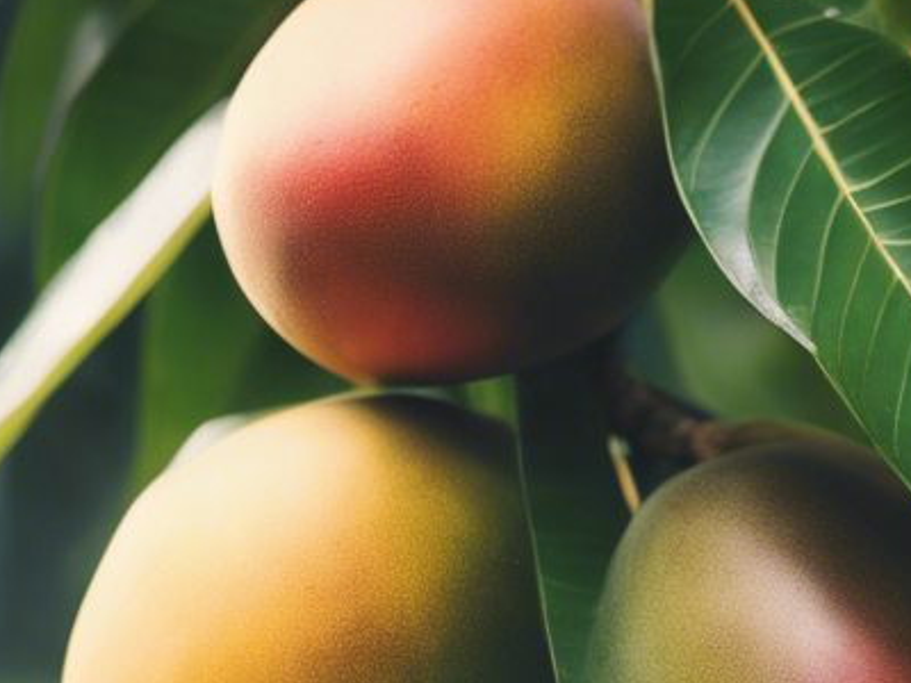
Based on this photo, what's the distance between the spot at <463, 19> and the red and yellow mango located at <452, 162> (mm)? 27 mm
What's the depth to the red and yellow mango located at <452, 162> (mm)? 319 mm
Tell me how far into the scene the spot at <868, 611> sits, measured from the camera. (Unit: mm) 306 mm
How far is it from the spot at <388, 456> over to the spot at <868, 611> (mm)? 91 mm
What's the depth of the spot at <388, 456> in this frame (mm)? 347 mm
What's the depth to the spot at <515, 643> (mm)? 344 mm
what is distance of the spot at <463, 19> to the camera
(Unit: mm) 331 mm
